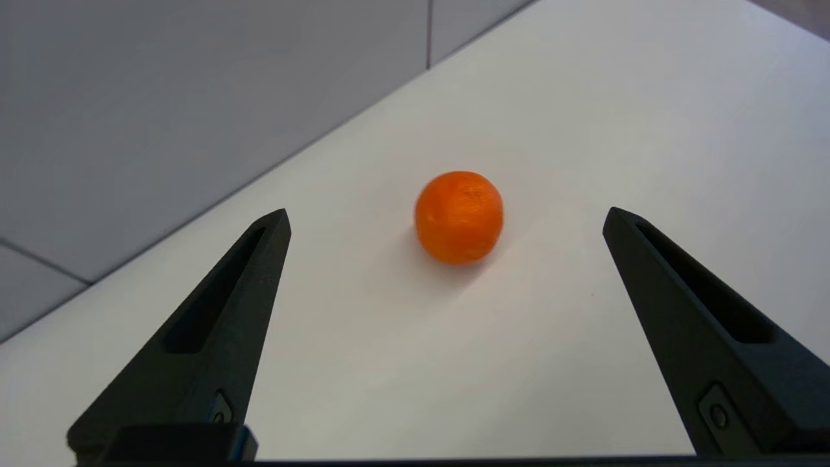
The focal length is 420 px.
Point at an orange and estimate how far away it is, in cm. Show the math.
Location: (459, 217)
Opposite edges: (458, 170), (458, 265)
Apparent size = 265 - 170 = 95 px
Real size: about 7.6 cm
Depth = focal length * real size / apparent size = 420 * 7.6 / 95 = 33.6 cm
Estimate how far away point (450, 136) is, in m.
0.452
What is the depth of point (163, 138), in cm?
32.6
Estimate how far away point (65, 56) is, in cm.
24.6
